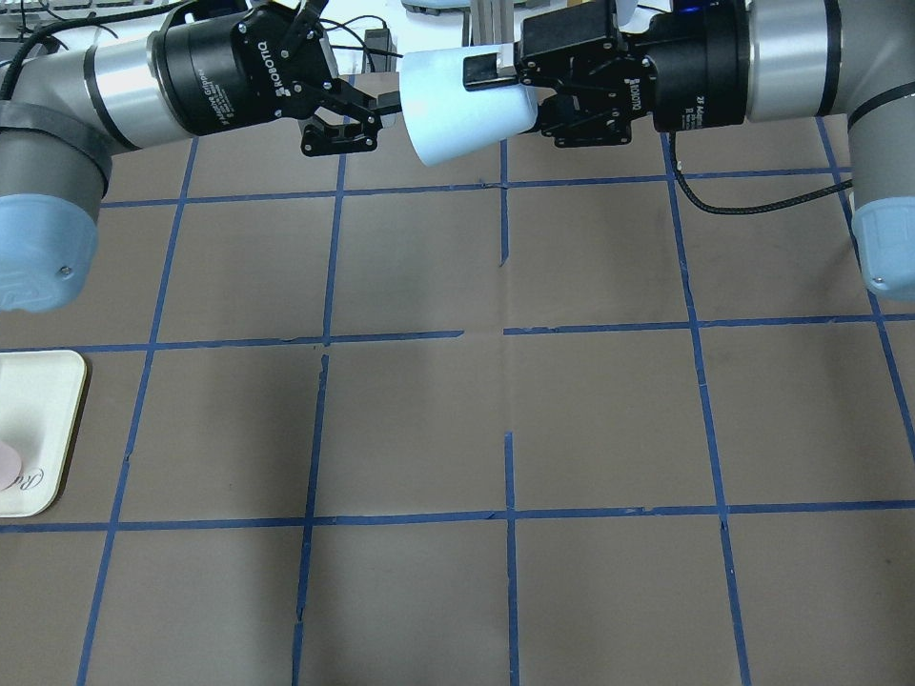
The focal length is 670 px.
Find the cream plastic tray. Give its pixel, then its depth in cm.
(32, 396), 87.8 cm
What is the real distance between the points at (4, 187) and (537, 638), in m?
0.630
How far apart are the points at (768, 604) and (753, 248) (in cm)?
45.9
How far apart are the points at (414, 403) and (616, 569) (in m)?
0.317
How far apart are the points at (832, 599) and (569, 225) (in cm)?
56.5
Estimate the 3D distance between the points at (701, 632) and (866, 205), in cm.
52.1
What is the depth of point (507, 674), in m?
0.716
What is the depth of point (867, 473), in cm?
78.5
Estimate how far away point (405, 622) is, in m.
0.744
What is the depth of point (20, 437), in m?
0.862
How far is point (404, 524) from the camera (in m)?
0.791
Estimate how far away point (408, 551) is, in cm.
77.6
